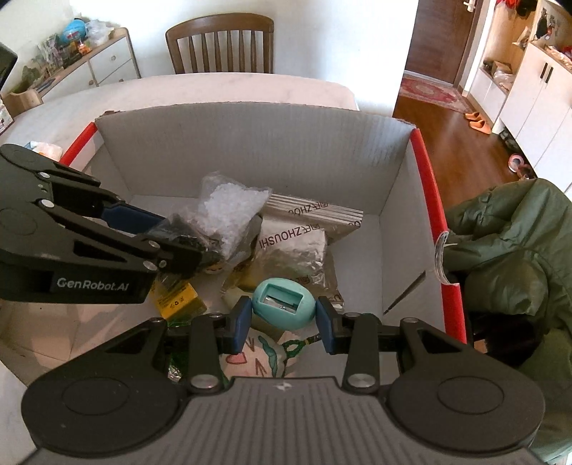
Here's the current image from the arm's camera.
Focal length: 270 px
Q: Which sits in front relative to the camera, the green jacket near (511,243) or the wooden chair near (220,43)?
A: The green jacket
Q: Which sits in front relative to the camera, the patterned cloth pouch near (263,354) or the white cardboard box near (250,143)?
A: The patterned cloth pouch
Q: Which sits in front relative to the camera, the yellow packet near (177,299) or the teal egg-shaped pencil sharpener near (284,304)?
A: The teal egg-shaped pencil sharpener
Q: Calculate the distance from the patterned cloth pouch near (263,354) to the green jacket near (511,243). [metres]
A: 0.465 metres
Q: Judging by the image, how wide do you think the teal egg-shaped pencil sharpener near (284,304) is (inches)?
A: 1.4 inches
